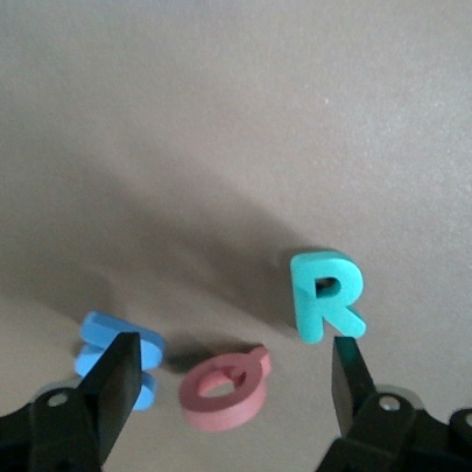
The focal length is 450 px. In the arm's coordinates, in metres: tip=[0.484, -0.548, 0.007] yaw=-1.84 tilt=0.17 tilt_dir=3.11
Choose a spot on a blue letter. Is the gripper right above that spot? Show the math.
Blue letter: at (150, 349)
Where the gripper would land: (236, 368)
Error right in the picture ≈ -0.032 m
Error up in the picture ≈ 0.004 m
Picture right, in the arm's axes = (cos(yaw), sin(yaw)) = (cos(-1.84), sin(-1.84)) = (-0.266, -0.964)
Picture up, in the arm's axes = (-sin(yaw), cos(yaw)) = (0.964, -0.266)
Move = error right × picture right + error up × picture up = -0.032 × (-0.266, -0.964) + 0.004 × (0.964, -0.266) = (0.012, 0.030) m
Target = tip + move = (0.484, -0.548) + (0.012, 0.030) = (0.496, -0.518) m
Distance to move = √(0.012² + 0.030²) = 0.032 m
Lined up (within 0.02 m)? 0.032 ≥ 0.02, so no
